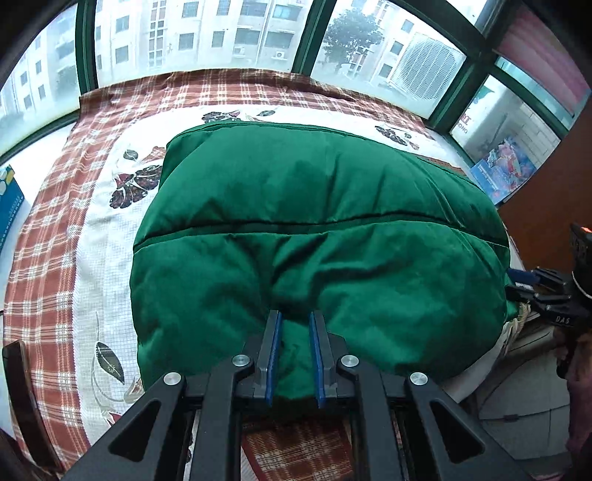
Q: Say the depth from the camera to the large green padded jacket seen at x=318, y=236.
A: About 14.0 cm.
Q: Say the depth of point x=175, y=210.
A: About 12.5 cm.
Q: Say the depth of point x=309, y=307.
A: About 13.3 cm.
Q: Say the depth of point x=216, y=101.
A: About 39.0 cm.
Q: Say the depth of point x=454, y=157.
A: About 61.7 cm.
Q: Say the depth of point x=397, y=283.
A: About 13.4 cm.
